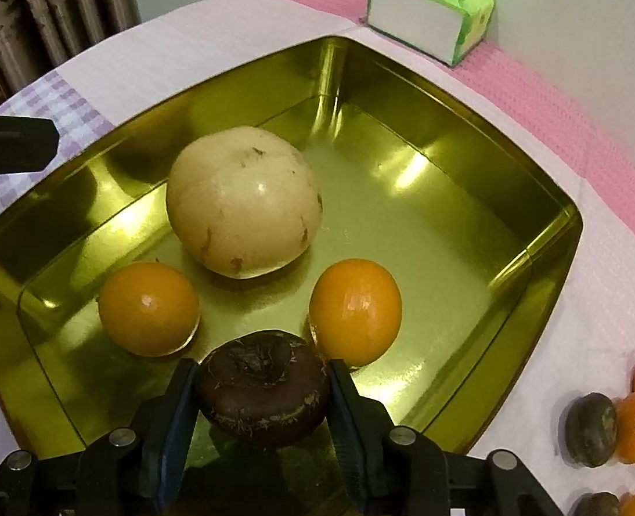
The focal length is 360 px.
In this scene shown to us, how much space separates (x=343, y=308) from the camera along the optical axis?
0.120 meters

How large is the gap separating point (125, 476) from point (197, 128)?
0.512 feet

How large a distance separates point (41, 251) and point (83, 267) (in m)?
0.023

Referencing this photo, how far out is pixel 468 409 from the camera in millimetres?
110

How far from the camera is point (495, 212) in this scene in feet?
0.617

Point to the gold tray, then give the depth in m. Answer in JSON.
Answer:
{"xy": [552, 255], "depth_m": 0.154}

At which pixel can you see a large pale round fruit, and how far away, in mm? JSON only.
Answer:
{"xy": [241, 199], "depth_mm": 121}

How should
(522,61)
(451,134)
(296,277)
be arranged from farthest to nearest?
(522,61), (451,134), (296,277)

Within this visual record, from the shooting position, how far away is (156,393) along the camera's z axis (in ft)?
0.412

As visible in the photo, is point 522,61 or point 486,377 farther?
point 522,61

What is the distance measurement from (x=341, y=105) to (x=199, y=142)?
0.386ft

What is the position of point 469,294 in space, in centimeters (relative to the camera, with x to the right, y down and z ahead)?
(7.6, 1.7, 16.6)

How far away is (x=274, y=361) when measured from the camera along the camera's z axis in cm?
10.0

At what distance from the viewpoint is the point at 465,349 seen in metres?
0.152

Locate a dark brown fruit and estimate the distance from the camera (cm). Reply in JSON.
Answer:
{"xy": [262, 394], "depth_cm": 9.2}

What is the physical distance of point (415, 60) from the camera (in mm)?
271

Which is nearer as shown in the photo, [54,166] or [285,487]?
[285,487]

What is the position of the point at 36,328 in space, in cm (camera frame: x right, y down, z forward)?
(-13.0, 3.2, 12.7)

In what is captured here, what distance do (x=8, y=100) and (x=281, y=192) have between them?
291mm

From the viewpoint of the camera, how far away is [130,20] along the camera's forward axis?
752 millimetres
